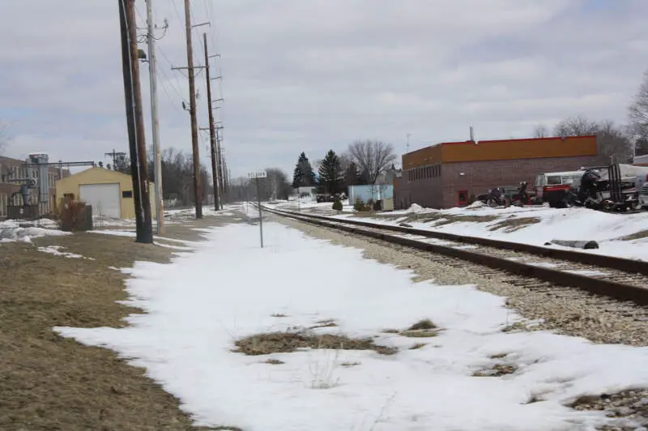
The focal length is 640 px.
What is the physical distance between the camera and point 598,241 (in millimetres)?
16906

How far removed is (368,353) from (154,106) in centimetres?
2117

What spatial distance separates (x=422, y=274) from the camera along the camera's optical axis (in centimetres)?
1198

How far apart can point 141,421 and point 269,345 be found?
268cm

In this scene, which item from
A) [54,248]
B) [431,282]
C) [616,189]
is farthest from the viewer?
[616,189]

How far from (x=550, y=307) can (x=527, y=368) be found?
2.73m

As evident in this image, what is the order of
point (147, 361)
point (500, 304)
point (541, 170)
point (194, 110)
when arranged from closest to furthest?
point (147, 361), point (500, 304), point (194, 110), point (541, 170)

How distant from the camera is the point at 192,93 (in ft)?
133

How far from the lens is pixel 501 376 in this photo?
5188 mm

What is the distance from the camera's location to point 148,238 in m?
18.9

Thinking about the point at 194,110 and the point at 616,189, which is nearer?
the point at 616,189

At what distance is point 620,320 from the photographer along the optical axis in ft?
22.0

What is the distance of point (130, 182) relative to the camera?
168 ft

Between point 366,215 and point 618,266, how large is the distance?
42.0 meters

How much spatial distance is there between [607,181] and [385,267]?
18374mm

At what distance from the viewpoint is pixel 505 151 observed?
217 feet

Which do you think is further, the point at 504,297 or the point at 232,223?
the point at 232,223

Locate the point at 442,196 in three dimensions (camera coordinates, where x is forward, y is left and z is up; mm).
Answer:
(66438, -12244, 1964)

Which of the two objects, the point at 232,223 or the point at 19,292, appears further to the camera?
the point at 232,223

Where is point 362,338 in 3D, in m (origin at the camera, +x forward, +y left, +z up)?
(7.03, -0.42, -1.34)

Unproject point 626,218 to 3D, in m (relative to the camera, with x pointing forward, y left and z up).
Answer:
(18.41, -8.65, -0.08)

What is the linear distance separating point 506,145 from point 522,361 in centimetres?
6366

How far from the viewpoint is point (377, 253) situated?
660 inches
